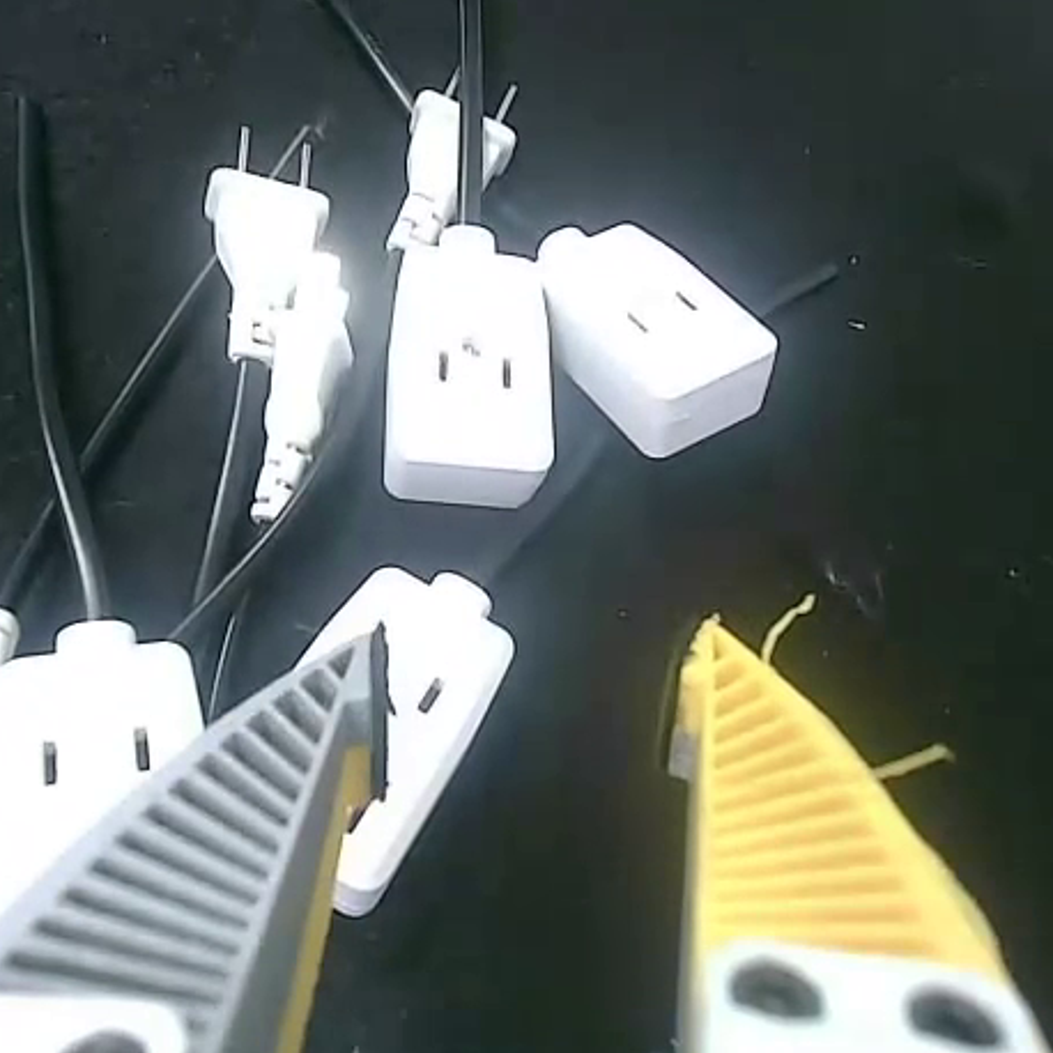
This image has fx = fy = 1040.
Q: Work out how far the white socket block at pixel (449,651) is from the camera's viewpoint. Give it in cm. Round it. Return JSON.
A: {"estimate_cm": 17}
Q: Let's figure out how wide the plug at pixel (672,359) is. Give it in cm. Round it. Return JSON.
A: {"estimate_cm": 3}
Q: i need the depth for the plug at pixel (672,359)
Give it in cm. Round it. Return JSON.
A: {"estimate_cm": 20}
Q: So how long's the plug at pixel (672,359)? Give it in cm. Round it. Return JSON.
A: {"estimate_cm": 6}
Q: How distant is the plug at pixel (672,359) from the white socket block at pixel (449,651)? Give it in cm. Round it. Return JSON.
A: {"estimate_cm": 7}
